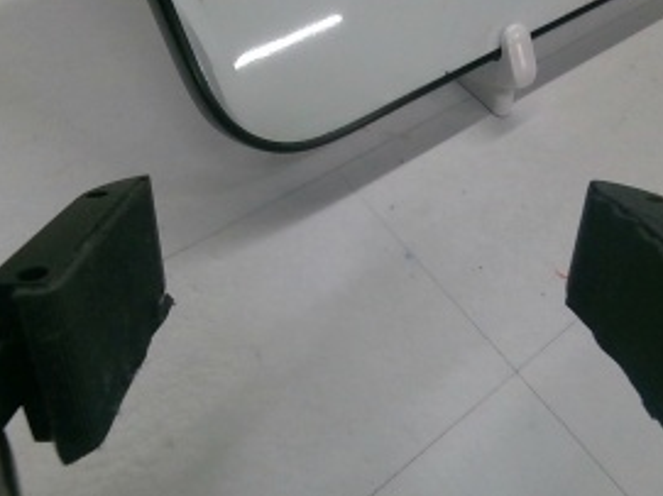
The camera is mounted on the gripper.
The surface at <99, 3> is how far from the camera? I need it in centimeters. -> 22.6
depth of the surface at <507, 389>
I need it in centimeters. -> 15.8
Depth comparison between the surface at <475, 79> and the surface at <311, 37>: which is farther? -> surface at <475, 79>
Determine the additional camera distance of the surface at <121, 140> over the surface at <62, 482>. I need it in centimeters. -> 5.9
